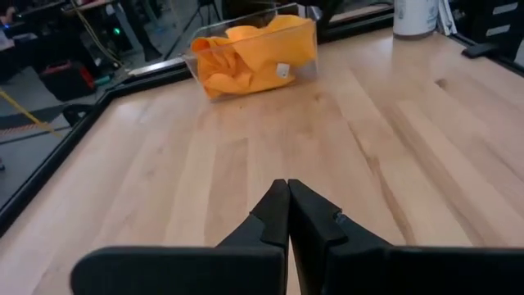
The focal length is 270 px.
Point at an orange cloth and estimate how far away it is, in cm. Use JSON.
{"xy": [239, 58], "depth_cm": 45.4}
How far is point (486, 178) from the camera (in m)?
0.253
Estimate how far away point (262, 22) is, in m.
0.534
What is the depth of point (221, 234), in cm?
27.9
